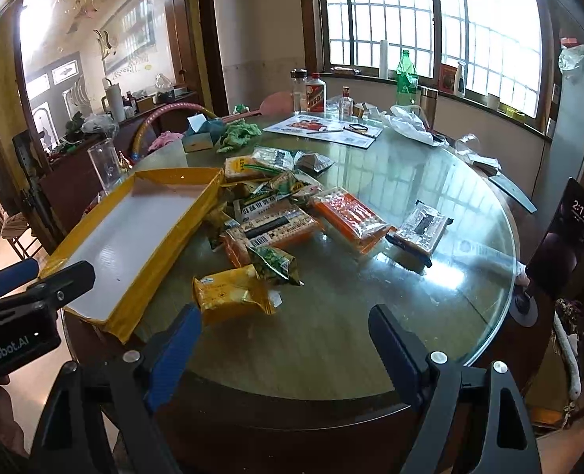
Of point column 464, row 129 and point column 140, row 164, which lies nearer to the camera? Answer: point column 140, row 164
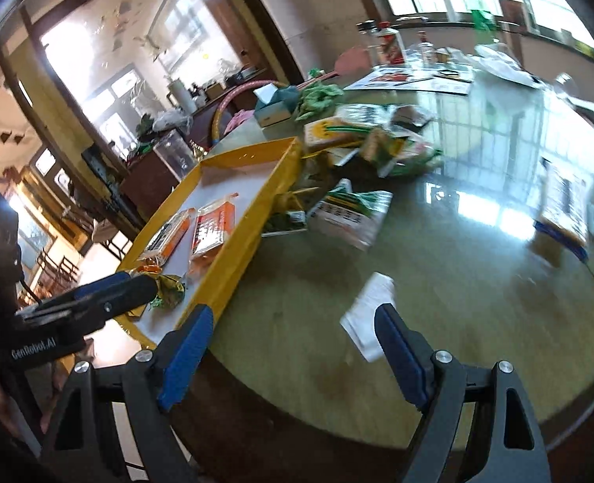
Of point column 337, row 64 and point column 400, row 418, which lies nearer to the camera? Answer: point column 400, row 418
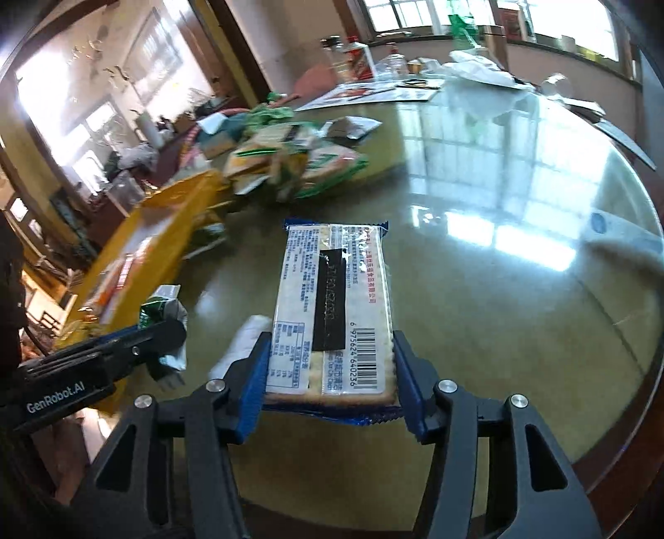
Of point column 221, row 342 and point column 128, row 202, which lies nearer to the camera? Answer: point column 221, row 342
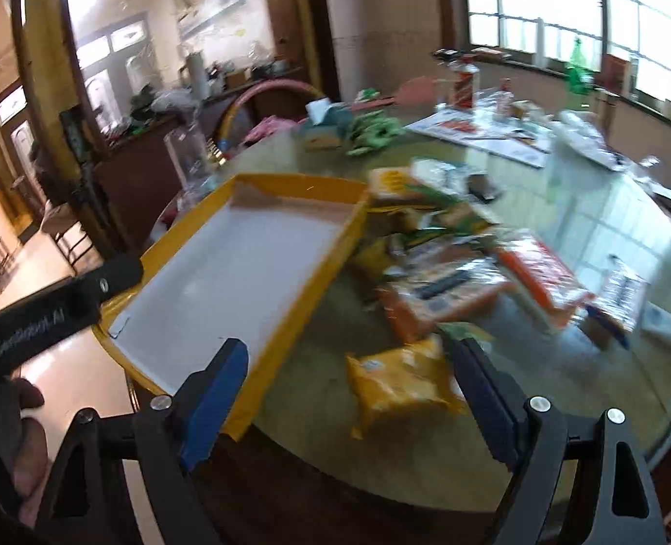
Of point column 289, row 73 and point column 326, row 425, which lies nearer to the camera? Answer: point column 326, row 425
